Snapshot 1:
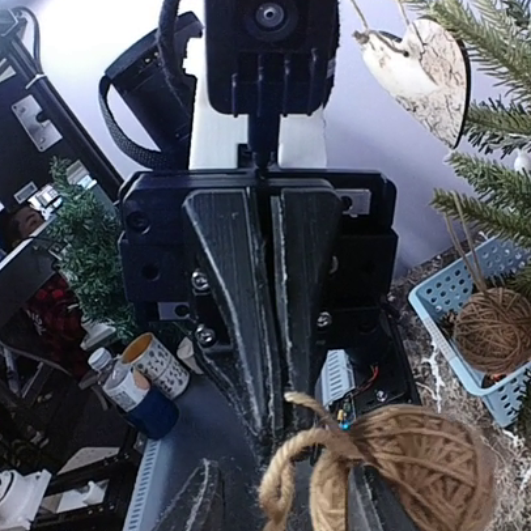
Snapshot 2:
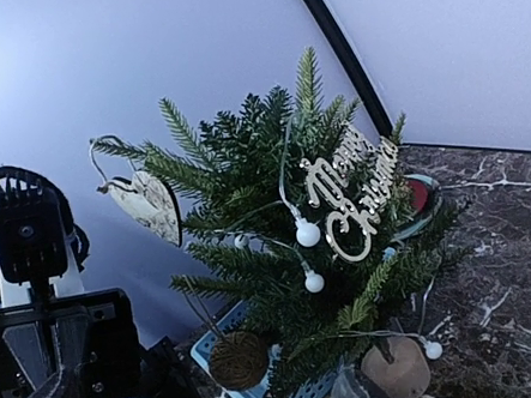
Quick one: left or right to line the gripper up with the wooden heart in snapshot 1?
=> right
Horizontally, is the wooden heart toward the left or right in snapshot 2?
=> left
